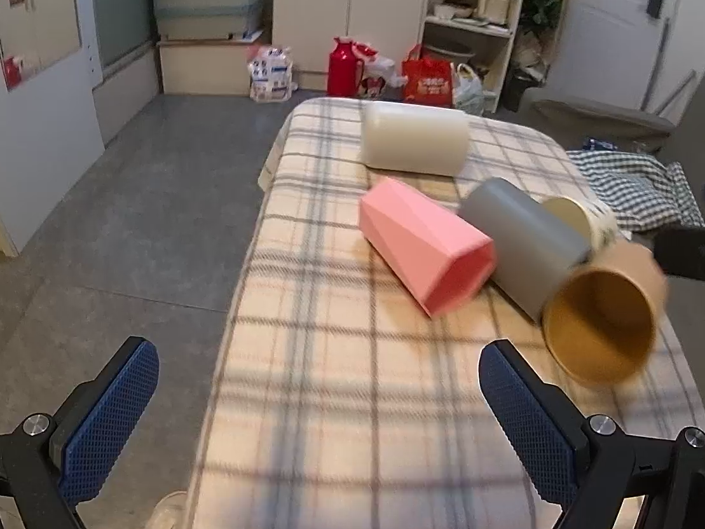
[request] Would turning the camera right reduce the error in centring the brown paper cup at column 602, row 322?
A: no
B: yes
[reply] B
[request] A person stands in front of the camera, facing it. Which of their hands, left or right, is nearer to the brown paper cup at column 602, row 322?
A: right
B: left
[reply] B
